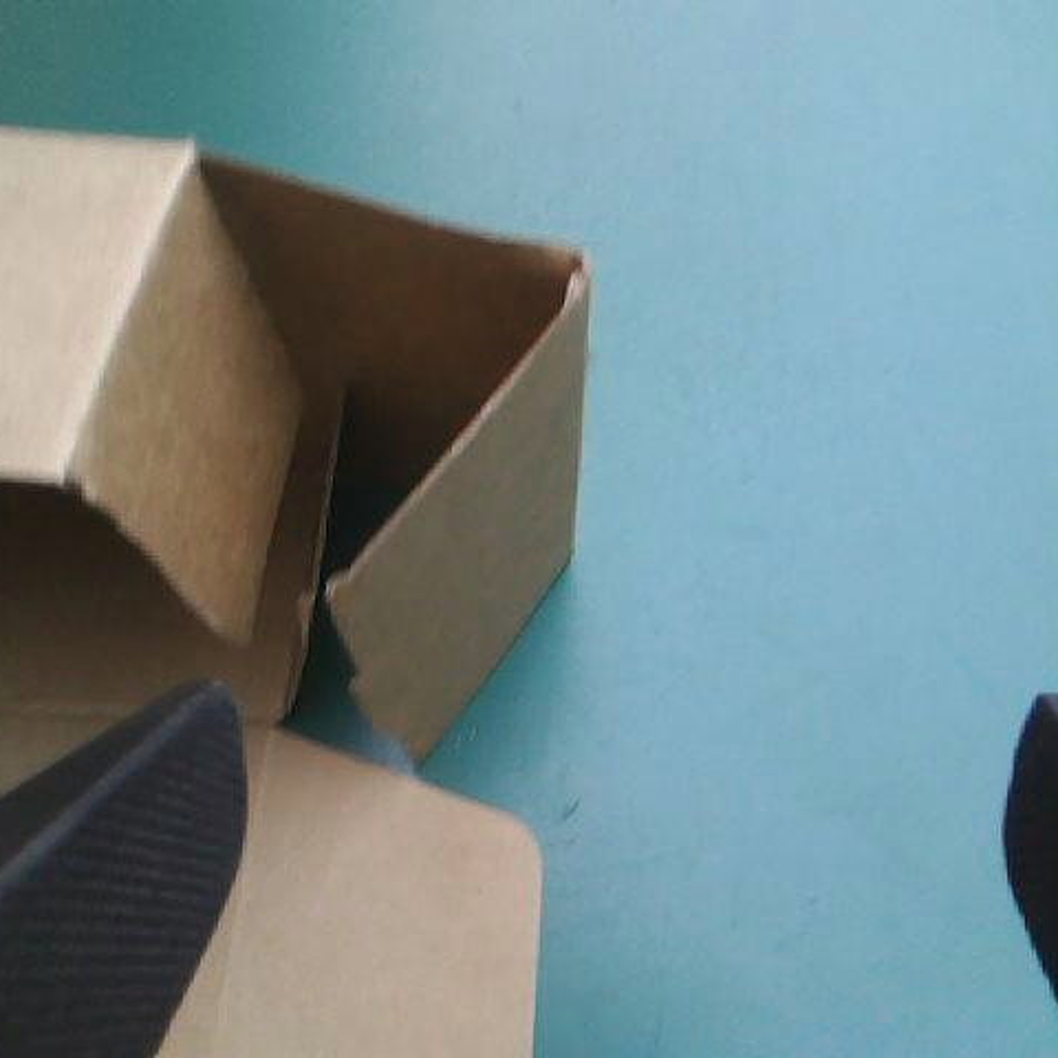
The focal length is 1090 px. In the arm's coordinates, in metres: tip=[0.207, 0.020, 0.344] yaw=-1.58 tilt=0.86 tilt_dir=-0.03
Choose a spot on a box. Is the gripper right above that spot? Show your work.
Box: pixel (175, 340)
Spot straight below the gripper: (591, 965)
Offset right in the picture ≈ -0.118 m
Offset up in the picture ≈ 0.141 m
Picture right, in the arm's axes = (cos(yaw), sin(yaw)) = (cos(-1.58), sin(-1.58)) = (-0.009, -1.000)
Picture up, in the arm's axes = (-sin(yaw), cos(yaw)) = (1.000, -0.009)
Move = offset right * picture right + offset up * picture up = -0.118 * (-0.009, -1.000) + 0.141 * (1.000, -0.009) = (0.142, 0.117) m
Target = tip + move = (0.207, 0.020) + (0.142, 0.117) = (0.349, 0.137) m
Distance to move = sqrt(0.142^2 + 0.117^2) = 0.184 m
Lined up (within 0.02 m)? 0.184 >= 0.02, so no
